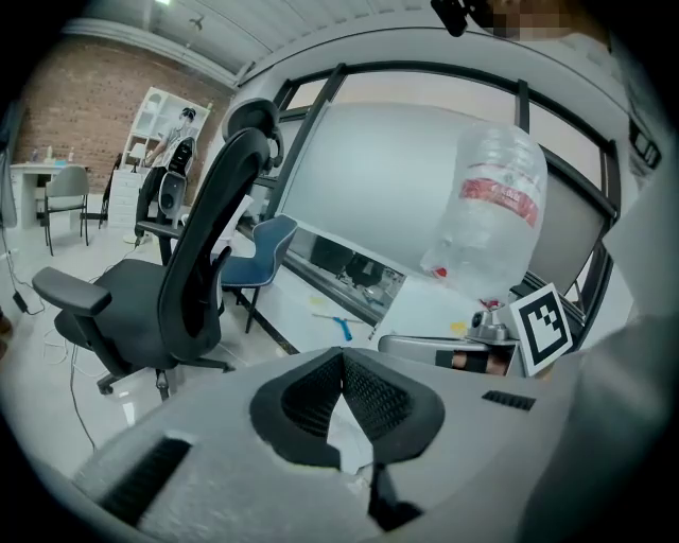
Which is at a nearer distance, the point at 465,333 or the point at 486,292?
the point at 465,333

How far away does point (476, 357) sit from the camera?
104 mm

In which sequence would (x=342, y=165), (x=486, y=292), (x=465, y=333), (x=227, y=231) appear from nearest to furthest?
1. (x=465, y=333)
2. (x=486, y=292)
3. (x=227, y=231)
4. (x=342, y=165)

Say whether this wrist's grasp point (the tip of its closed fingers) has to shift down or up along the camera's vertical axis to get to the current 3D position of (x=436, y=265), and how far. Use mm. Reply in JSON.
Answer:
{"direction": "up", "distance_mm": 60}

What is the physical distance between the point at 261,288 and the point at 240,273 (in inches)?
9.57

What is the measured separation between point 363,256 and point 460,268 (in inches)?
34.53

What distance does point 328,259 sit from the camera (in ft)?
4.431

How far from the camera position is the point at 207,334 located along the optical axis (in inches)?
16.64

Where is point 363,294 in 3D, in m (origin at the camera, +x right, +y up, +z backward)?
(0.180, -0.198, -1.205)

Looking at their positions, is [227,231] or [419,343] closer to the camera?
[419,343]

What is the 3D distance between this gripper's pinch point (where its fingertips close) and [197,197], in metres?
0.319

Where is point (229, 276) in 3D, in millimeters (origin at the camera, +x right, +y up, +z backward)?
(-629, -45, -813)

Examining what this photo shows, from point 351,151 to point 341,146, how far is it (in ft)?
0.406

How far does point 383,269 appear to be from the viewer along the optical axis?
3.666 feet

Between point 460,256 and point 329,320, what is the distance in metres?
0.743

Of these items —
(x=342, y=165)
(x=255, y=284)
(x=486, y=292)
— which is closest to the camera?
(x=486, y=292)

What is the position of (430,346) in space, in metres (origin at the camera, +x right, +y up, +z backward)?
(0.079, -0.068, -0.121)

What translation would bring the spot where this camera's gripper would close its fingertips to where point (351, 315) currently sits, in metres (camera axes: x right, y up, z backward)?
(0.073, -0.267, -0.950)

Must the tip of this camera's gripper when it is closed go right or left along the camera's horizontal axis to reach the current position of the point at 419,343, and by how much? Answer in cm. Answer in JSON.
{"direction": "right", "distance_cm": 6.3}

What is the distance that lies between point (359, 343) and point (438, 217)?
34.37 inches

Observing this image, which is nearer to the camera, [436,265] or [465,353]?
[465,353]

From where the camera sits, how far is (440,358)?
11.3 cm

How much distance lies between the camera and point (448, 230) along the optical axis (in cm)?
33.0

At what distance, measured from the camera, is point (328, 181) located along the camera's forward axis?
122.1cm

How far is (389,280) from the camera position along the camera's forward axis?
1.101 m

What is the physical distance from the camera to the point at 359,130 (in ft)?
3.495

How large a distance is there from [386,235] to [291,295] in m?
0.734
